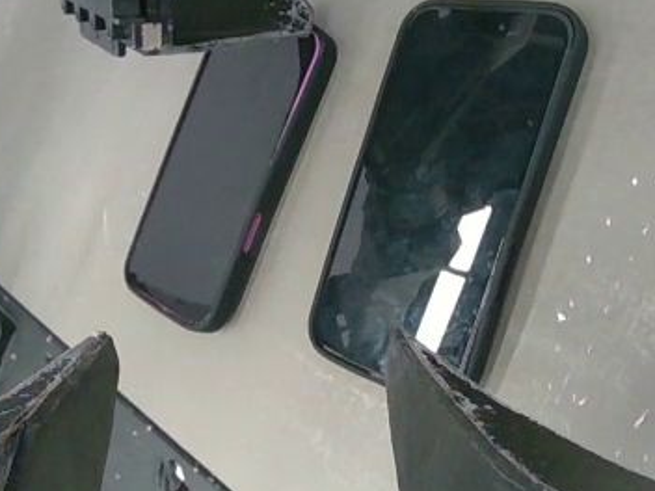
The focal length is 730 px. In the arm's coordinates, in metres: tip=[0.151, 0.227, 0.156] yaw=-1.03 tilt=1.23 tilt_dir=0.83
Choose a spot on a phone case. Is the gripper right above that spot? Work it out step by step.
Phone case: pixel (479, 352)
Going straight down, the gripper lands at: (507, 390)
Gap right in the image ~ -0.006 m
Gap up in the image ~ 0.013 m
Image right, in the arm's axes = (cos(yaw), sin(yaw)) = (cos(-1.03), sin(-1.03)) = (0.515, -0.857)
Image up, in the arm's axes = (-sin(yaw), cos(yaw)) = (0.857, 0.515)
Move = gap right * image right + gap up * image up = -0.006 * (0.515, -0.857) + 0.013 * (0.857, 0.515) = (0.008, 0.012) m
New position = tip + move = (0.151, 0.227) + (0.008, 0.012) = (0.159, 0.239) m
Distance to move = sqrt(0.008**2 + 0.012**2) = 0.014 m
Lined up (within 0.02 m)? 0.014 < 0.02, so yes
